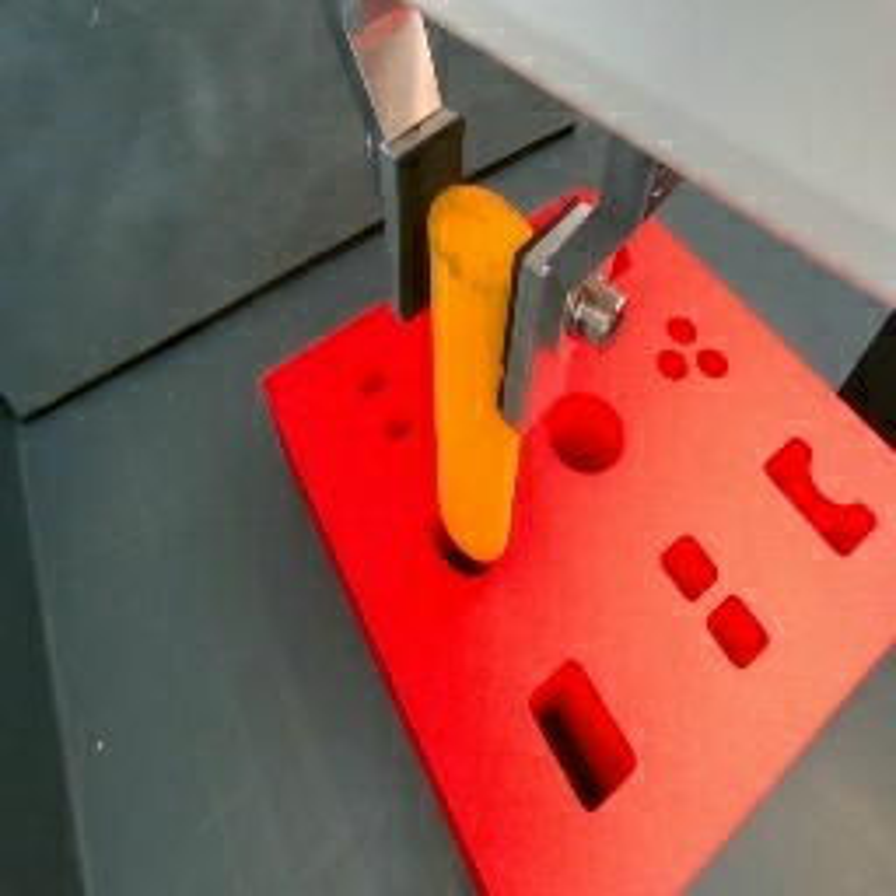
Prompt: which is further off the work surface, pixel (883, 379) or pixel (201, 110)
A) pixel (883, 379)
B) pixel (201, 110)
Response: B

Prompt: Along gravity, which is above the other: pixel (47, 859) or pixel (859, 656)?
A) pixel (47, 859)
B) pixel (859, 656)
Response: B

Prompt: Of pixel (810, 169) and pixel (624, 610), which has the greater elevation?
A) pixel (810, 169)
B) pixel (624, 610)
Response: A

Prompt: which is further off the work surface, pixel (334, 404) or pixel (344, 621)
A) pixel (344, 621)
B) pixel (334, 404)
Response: B

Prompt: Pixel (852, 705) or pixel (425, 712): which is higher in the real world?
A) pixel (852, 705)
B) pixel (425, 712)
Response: B

